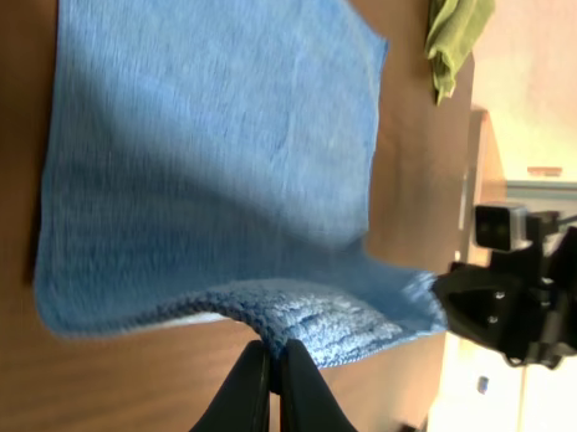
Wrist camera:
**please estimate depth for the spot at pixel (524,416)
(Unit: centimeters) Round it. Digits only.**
305

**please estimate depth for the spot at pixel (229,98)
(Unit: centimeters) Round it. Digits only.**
21

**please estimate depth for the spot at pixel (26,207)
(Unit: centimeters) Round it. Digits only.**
13

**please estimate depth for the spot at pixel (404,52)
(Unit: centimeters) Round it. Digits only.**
48

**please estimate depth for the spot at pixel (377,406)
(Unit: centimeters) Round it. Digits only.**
51

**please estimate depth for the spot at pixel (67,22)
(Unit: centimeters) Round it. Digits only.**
13

